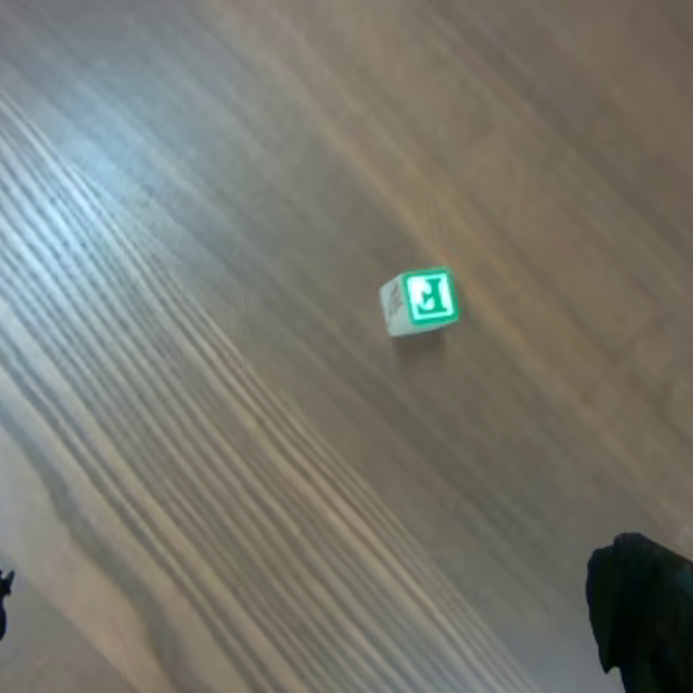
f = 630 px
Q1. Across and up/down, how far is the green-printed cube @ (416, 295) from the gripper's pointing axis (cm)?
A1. Right by 5.9 cm / down by 4.9 cm.

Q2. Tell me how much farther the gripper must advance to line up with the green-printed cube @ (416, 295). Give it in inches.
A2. 9.4 in.

